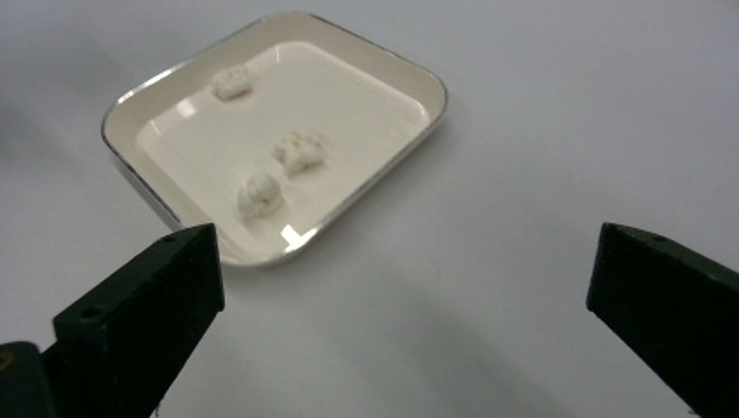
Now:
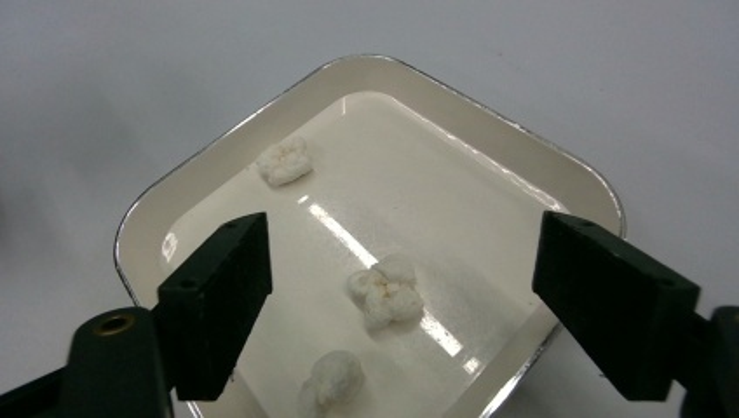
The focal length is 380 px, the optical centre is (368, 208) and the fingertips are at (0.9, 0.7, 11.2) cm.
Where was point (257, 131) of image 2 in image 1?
[209, 65]
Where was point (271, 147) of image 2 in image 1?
[220, 72]
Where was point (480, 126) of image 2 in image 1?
[367, 55]
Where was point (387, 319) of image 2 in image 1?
[300, 162]
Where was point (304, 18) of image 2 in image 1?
out of view
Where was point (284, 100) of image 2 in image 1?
[231, 40]
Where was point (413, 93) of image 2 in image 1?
[327, 39]
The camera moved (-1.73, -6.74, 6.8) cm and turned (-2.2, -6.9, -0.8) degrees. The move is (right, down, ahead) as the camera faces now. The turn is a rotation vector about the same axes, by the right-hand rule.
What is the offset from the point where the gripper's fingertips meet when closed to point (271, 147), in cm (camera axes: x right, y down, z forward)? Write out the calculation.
Match in image 1: (220, 72)
Lens distortion: small
Corrected for the turn = (220, 72) rotated by (2.2, 6.9, 0.8) degrees = (271, 59)
Parallax in y = 59 − 147 = -88 px
Pixels from centre = 59 − 208 = -149 px
Depth = (focal length × move down − pixels from centre × move ahead) ÷ parallax = (380 × (-6.74) − (-149) × 6.8) ÷ (-88) = (-2561.2 − (-1013.2)) ÷ (-88) = -1548 ÷ (-88) = 17.6 cm
Right of the camera = (x − centre x) × depth ÷ focal length = (271 − 368) × 17.6 ÷ 380 = -4.5 cm
Down from the camera = (y − centre y) × depth ÷ focal length = (147 − 208) × 17.6 ÷ 380 = -2.8 cm
From the fingertips = (right, down, depth) − fingertips = (-4.5, -2.8, 17.6) − (0.9, 0.7, 11.2) = (-5.4, -3.5, 6.4) cm
Between the fingers? no
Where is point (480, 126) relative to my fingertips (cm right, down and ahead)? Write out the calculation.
Match in image 1: (367, 55)
Lens distortion: small
Corrected for the turn = (367, 55) rotated by (2.2, 6.9, 0.8) degrees = (416, 37)
Parallax in y = 37 − 126 = -89 px
Pixels from centre = 37 − 208 = -171 px
Depth = (focal length × move down − pixels from centre × move ahead) ÷ parallax = (380 × (-6.74) − (-171) × 6.8) ÷ (-89) = (-2561.2 − (-1162.8)) ÷ (-89) = -1398.4 ÷ (-89) = 15.7 cm
Right of the camera = (x − centre x) × depth ÷ focal length = (480 − 368) × 15.7 ÷ 380 = 4.6 cm
Down from the camera = (y − centre y) × depth ÷ focal length = (126 − 208) × 15.7 ÷ 380 = -3.4 cm
From the fingertips = (right, down, depth) − fingertips = (4.6, -3.4, 15.7) − (0.9, 0.7, 11.2) = (3.7, -4.1, 4.5) cm
Between the fingers? no
